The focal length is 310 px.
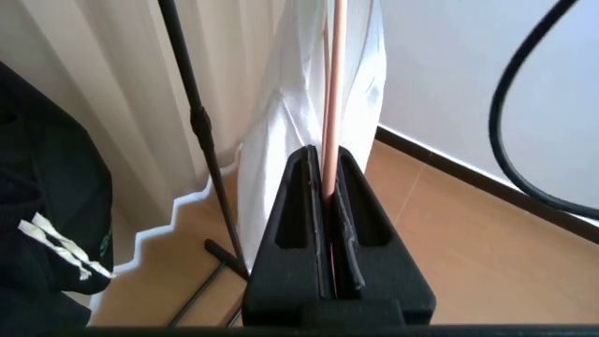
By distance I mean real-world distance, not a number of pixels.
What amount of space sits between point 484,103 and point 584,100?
0.954 ft

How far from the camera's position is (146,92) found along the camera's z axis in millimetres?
904

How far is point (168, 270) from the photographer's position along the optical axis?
3.893 feet

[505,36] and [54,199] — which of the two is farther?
[505,36]

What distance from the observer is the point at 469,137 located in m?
1.327

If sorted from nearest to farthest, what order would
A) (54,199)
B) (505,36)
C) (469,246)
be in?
(54,199) → (505,36) → (469,246)

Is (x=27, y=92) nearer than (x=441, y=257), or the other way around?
(x=27, y=92)

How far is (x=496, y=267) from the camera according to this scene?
1221mm

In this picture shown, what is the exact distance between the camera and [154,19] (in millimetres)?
775

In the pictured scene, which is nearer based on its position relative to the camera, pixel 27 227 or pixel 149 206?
pixel 27 227

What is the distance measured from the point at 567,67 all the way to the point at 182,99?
125.6 cm

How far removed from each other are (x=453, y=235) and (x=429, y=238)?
0.111 m

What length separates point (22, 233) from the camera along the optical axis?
301 mm

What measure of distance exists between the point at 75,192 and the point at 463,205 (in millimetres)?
1470

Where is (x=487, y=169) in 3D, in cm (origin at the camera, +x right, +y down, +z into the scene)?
(85.8, 1.3, 137.0)

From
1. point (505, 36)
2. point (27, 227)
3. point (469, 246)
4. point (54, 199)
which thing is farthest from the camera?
point (469, 246)

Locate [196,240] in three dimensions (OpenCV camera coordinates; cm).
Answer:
(-42.5, 30.6, 126.9)

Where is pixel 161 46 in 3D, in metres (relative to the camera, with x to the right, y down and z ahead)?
(-0.375, -0.332, 0.834)

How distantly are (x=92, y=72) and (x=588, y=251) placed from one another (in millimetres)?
1888

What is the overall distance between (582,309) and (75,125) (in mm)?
1654

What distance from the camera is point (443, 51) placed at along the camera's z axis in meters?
1.177

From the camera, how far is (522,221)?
1.352m

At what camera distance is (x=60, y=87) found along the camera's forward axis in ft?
2.231
